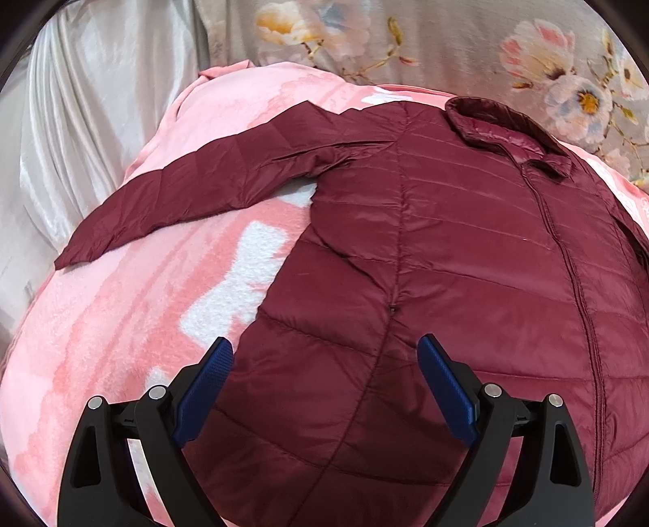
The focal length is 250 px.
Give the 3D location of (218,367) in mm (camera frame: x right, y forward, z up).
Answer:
(-45, 94, -40)

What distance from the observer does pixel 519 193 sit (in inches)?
8.73

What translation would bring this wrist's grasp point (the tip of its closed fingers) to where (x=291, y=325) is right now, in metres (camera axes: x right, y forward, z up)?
(-0.020, 0.012, 0.004)

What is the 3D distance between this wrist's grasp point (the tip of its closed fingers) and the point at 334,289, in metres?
0.036

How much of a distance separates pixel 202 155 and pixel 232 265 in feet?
0.715

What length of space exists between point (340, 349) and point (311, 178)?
19.1 centimetres

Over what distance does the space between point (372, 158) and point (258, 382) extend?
9.41 inches

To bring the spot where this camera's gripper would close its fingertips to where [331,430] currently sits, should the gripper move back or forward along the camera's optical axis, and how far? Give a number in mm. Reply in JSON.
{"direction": "back", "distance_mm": 27}

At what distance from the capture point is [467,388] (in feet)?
0.226

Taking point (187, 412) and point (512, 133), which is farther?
point (512, 133)

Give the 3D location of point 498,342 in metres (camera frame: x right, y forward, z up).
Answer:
(0.103, 0.120, -0.042)

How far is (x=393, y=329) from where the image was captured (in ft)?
0.448

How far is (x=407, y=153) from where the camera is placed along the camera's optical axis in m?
0.262

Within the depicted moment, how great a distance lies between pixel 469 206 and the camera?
201 millimetres

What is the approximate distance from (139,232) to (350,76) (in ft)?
1.864

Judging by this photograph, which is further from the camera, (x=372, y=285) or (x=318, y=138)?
(x=318, y=138)

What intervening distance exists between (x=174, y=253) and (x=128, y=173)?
0.324 m

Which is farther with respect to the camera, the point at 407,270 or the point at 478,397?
the point at 407,270

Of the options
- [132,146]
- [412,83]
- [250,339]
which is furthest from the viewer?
[412,83]

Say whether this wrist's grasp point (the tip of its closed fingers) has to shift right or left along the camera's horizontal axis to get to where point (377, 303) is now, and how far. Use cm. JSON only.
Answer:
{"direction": "right", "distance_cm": 3.1}

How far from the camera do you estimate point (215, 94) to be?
361mm

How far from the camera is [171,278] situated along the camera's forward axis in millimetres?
186

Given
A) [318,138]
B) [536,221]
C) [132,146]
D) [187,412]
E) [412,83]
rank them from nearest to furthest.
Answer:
[187,412] < [536,221] < [318,138] < [132,146] < [412,83]

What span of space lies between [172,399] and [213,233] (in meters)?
0.176

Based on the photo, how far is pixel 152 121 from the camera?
0.363 meters

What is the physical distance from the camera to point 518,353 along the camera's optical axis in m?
0.112

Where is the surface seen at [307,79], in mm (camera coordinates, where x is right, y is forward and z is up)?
(-36, 396, 387)
